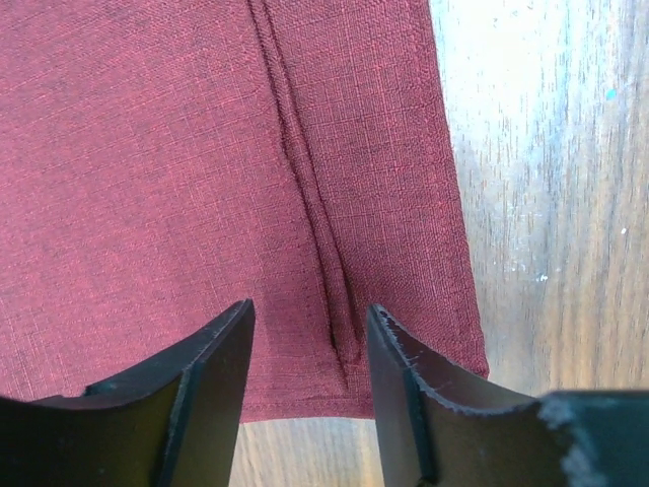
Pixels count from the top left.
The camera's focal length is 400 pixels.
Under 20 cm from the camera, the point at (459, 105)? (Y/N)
Y.
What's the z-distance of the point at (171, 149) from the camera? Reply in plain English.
Approximately 16.2 cm.
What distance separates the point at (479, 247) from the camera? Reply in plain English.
The point at (479, 247) sits about 14.9 cm away.
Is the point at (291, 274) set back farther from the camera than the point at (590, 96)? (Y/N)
Y.
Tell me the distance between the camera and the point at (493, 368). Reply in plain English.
Estimated at 16.0 cm.
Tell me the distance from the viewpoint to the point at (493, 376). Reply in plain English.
Maybe 16.1 cm.
